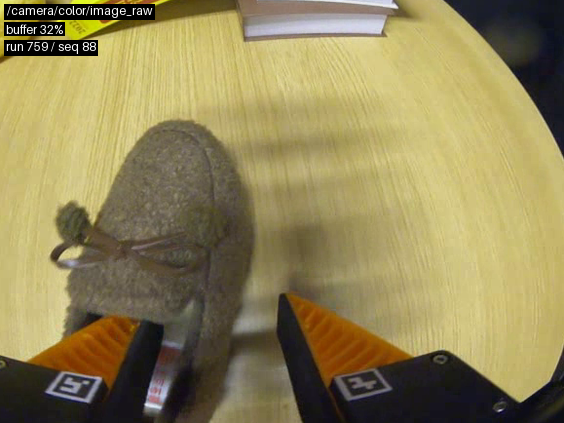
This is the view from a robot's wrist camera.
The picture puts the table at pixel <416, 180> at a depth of 0.235 m.
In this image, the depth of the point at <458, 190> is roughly 0.234 m.
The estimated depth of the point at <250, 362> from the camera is 0.191 m.
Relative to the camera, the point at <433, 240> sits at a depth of 0.222 m.
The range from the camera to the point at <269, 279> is 0.210 m.
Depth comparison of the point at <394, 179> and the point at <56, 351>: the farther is the point at <394, 179>.
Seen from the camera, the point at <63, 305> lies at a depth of 0.188 m.
